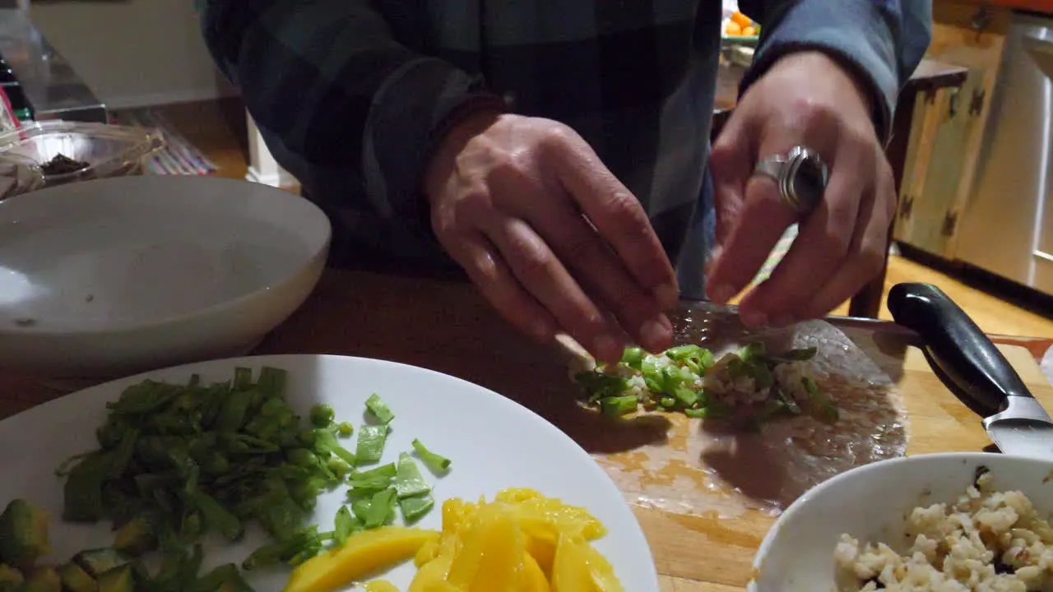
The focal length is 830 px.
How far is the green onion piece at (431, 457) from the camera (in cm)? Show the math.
Opposite edges: (411, 443), (449, 468)
Actual size ≈ 3.2 cm
Apparent size = √((449 − 411)² + (468 − 443)²) = 45 px
Depth = focal length × actual size / apparent size = 830 × 3.2 / 45 = 59.0 cm
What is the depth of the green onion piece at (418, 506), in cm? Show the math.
Opposite edges: (400, 510), (434, 503)
Actual size ≈ 2.3 cm
Apparent size = √((434 − 400)² + (510 − 503)²) = 35 px
Depth = focal length × actual size / apparent size = 830 × 2.3 / 35 = 54.5 cm
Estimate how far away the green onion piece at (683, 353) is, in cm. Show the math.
Opposite edges: (665, 354), (707, 350)
Actual size ≈ 3.7 cm
Apparent size = √((707 − 665)² + (354 − 350)²) = 42 px
Depth = focal length × actual size / apparent size = 830 × 3.7 / 42 = 73.1 cm
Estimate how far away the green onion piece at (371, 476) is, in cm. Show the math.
Opposite edges: (347, 484), (396, 473)
Actual size ≈ 3.5 cm
Apparent size = √((396 − 347)² + (484 − 473)²) = 50 px
Depth = focal length × actual size / apparent size = 830 × 3.5 / 50 = 58.1 cm
